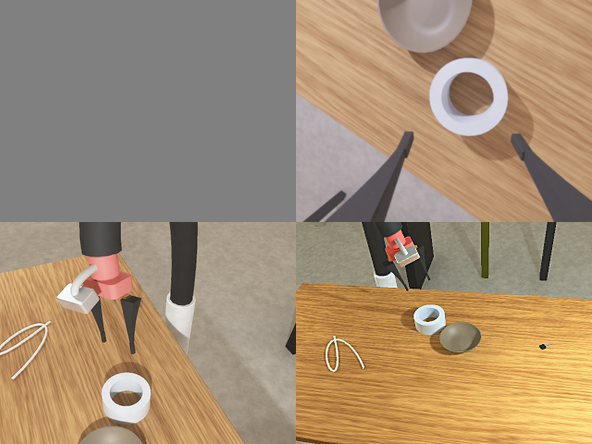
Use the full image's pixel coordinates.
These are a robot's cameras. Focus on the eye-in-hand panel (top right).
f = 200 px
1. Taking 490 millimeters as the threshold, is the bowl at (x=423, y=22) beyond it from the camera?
No
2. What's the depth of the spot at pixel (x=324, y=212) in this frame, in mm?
~1570 millimeters
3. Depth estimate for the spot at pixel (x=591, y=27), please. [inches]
~10.4 inches
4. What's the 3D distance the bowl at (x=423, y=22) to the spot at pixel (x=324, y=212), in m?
~1.811 meters
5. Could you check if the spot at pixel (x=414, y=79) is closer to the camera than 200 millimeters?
No
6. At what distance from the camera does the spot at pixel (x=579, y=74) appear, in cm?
~28.2 centimeters
